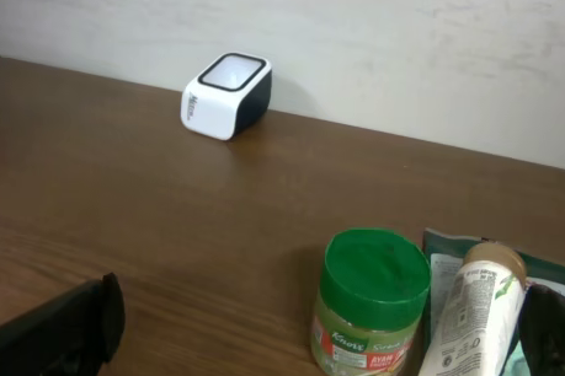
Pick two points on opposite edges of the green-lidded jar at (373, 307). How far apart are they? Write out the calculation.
Physical span ≈ 5.9 cm
Edges: (318, 296), (418, 316)
Span in the image = sqrt((418 - 318)^2 + (316 - 296)^2) = 102 px
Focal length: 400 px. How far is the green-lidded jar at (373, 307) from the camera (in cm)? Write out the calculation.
Distance = focal length * physical span / span in the image = 400 * 5.9 / 102 = 23.1 cm
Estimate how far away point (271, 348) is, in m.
0.280
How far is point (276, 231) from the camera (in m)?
0.393
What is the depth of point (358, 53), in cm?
59.4
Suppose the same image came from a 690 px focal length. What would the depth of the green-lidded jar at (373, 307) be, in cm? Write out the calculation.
Distance = focal length * physical span / span in the image = 690 * 5.9 / 102 = 39.9 cm
